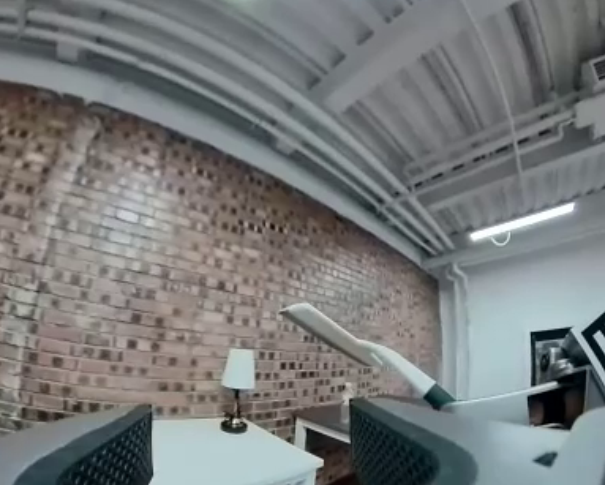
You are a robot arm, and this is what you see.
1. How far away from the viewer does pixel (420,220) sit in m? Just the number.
2.84
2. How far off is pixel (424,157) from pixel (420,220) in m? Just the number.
0.75
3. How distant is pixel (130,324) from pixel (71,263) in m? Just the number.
0.38
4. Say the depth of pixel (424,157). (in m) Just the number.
2.43
